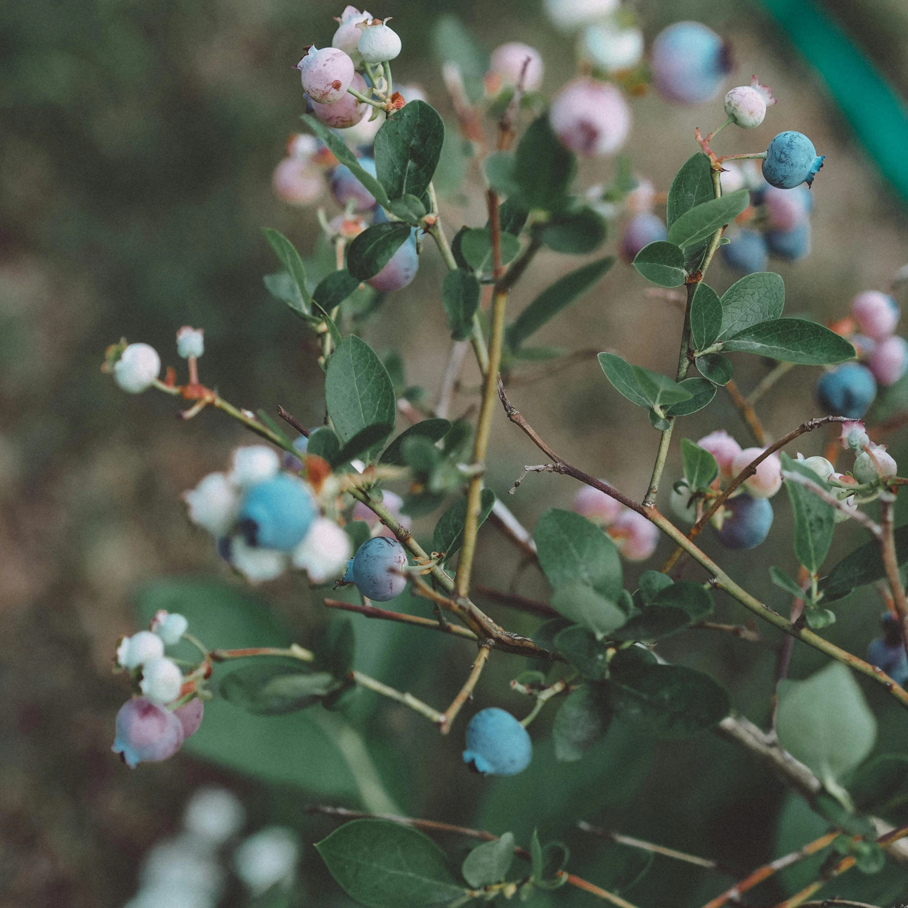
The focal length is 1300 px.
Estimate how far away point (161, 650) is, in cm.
21.9
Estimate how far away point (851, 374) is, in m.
0.297
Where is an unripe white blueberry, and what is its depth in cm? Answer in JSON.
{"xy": [213, 504], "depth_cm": 18.8}
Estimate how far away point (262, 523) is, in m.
0.182
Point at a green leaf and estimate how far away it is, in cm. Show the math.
Pixel: (792, 342)
Opposite edges: (724, 340), (853, 348)
Apparent size = √((853 − 724)² + (348 − 340)²) = 129 px
Actual size ≈ 2.3 cm
Distance from the camera = focal length × actual size ÷ apparent size = 1300 × 2.3 ÷ 129 = 23.2 cm
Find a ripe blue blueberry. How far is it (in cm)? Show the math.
Pixel: (689, 63)
Opposite edges: (686, 103), (692, 22)
Apparent size = √((692 − 686)² + (103 − 22)²) = 81 px
Actual size ≈ 1.4 cm
Distance from the camera = focal length × actual size ÷ apparent size = 1300 × 1.4 ÷ 81 = 22.5 cm
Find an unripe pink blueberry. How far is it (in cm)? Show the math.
Pixel: (590, 117)
Opposite edges: (555, 97), (626, 137)
Apparent size = √((626 − 555)² + (137 − 97)²) = 81 px
Actual size ≈ 1.2 cm
Distance from the camera = focal length × actual size ÷ apparent size = 1300 × 1.2 ÷ 81 = 19.3 cm
